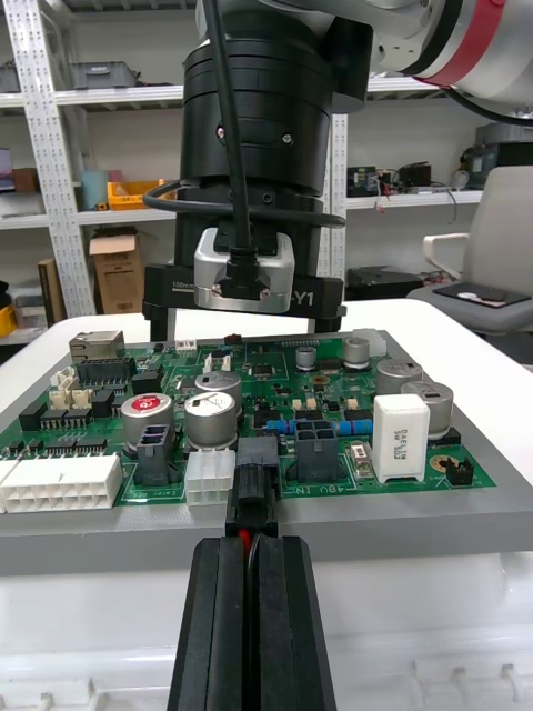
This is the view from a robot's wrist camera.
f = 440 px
[request] Checking: how far is the surface at 441,189 from my camera right now?
[reply] 103.0 inches.
[request] What's the depth of the surface at 410,626 in this frame?
[reply] 5.3 inches.
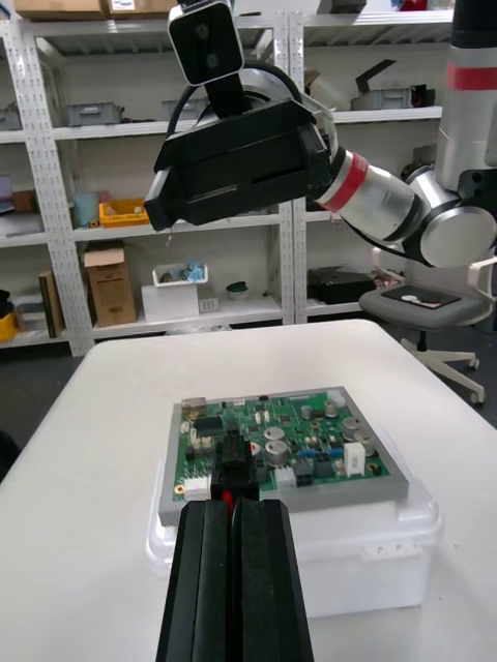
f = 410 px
[request] Checking: how far is the surface at 321,183 from my camera right now?
[reply] 11.0 inches.
[request] What's the depth of the surface at 458,632 in this frame?
[reply] 13.9 inches.
